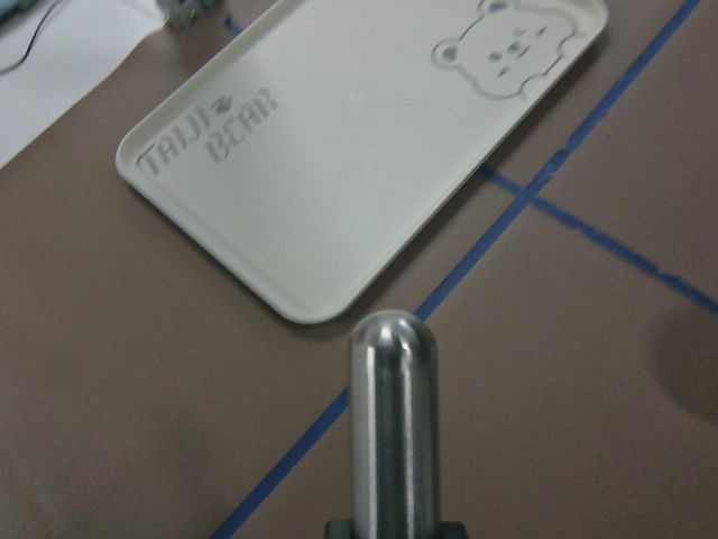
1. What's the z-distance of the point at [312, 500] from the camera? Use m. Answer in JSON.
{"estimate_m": 0.338}
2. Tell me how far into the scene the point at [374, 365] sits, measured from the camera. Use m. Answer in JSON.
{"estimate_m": 0.121}
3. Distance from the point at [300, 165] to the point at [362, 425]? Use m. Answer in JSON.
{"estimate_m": 0.371}
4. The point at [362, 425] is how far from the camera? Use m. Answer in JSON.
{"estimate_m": 0.122}
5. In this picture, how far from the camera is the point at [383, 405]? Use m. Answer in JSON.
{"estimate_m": 0.118}
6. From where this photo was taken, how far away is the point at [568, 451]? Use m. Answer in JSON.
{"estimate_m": 0.323}
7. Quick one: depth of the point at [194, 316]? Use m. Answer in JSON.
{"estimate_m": 0.415}
